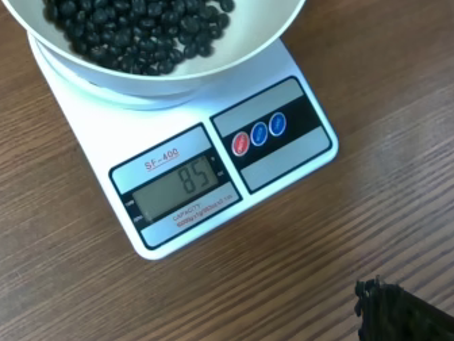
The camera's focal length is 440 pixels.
the small white scale at <195, 153> left/right of gripper: right
gripper approach distance the small white scale at <195, 153>: 17.5cm
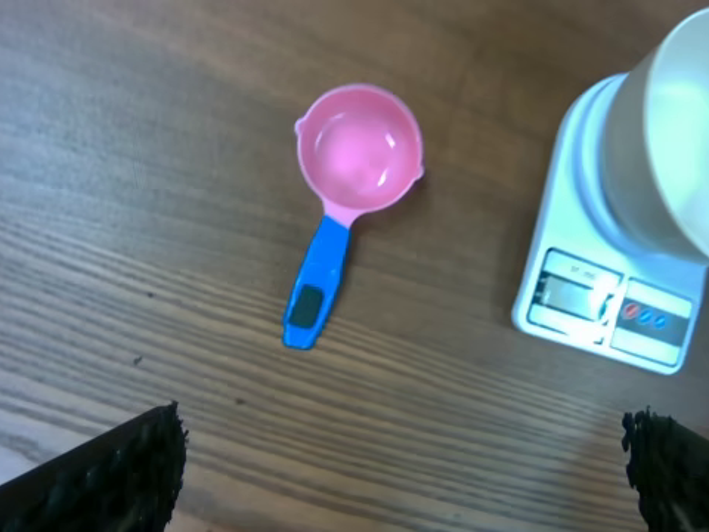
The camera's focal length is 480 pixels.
the scoop at <359, 127> left/right of gripper: left
gripper approach distance the white scale at <609, 300>: 23.4cm
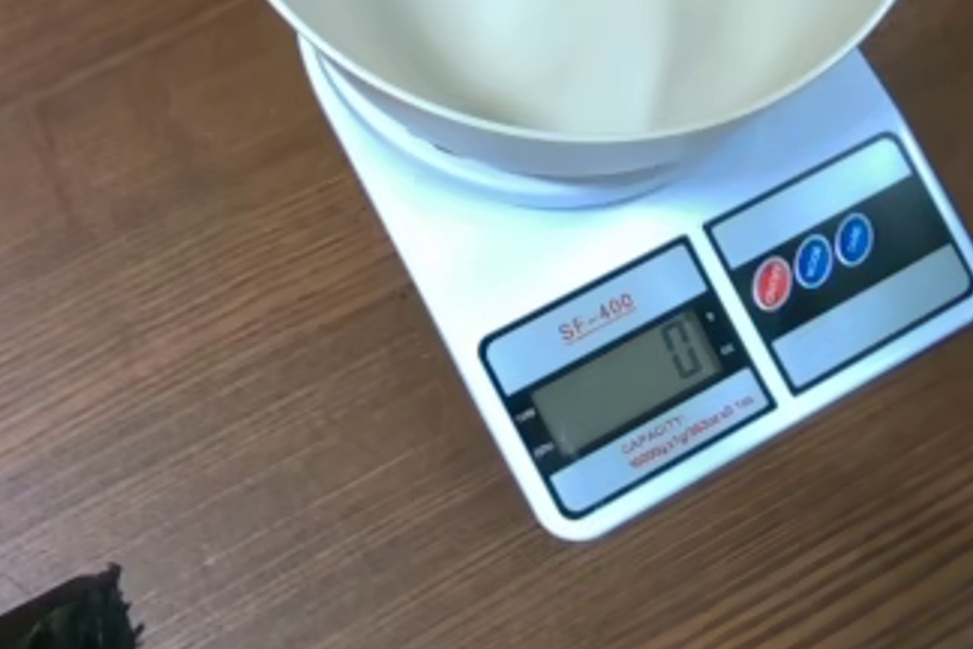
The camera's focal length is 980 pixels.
the white scale at <662, 319> left/right of gripper: right
gripper approach distance the white scale at <662, 319>: 17.2cm
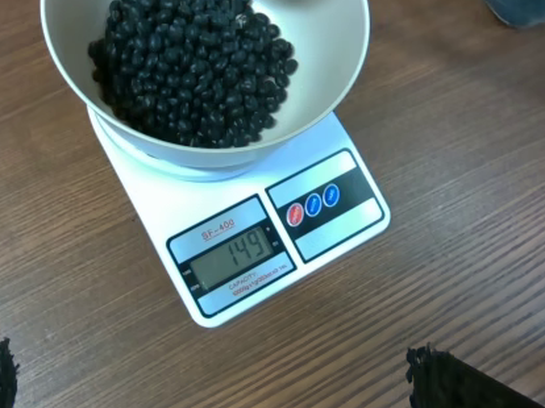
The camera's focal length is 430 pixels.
the scale at <250, 224> left/right of gripper: right
gripper approach distance the scale at <250, 224>: 17.6cm
